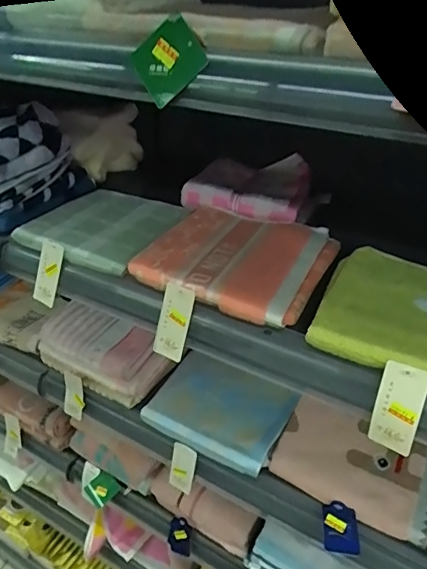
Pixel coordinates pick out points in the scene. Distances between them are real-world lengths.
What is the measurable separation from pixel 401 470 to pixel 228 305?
1.054ft

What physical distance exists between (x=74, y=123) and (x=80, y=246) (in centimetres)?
25.2

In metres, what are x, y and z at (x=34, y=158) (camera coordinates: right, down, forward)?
(-0.240, -0.170, 0.608)

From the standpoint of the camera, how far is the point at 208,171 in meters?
0.67

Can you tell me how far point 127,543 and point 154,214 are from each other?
80.6 centimetres

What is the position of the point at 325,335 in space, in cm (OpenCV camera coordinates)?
(9.9, 4.5, 40.1)

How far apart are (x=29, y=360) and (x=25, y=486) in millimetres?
516

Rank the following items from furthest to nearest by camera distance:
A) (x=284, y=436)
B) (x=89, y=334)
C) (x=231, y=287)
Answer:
(x=89, y=334) > (x=284, y=436) > (x=231, y=287)

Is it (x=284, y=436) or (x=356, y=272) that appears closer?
(x=356, y=272)

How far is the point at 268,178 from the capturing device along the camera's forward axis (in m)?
0.68

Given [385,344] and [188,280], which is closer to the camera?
[385,344]

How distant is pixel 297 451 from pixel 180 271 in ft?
0.95

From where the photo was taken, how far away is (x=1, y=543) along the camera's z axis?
137.0cm

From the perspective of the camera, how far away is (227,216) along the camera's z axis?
58.5 cm

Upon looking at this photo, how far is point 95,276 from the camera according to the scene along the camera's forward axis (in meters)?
0.53

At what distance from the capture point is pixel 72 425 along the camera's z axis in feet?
2.84

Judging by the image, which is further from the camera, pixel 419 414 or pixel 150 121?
pixel 150 121

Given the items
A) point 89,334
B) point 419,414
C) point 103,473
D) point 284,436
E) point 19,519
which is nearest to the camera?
point 419,414

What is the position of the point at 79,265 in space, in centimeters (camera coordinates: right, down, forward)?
(-15.9, -2.3, 53.5)

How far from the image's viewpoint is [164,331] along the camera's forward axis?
0.48 meters

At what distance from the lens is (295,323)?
0.44m

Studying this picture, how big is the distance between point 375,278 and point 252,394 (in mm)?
297

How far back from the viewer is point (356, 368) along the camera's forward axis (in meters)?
0.41
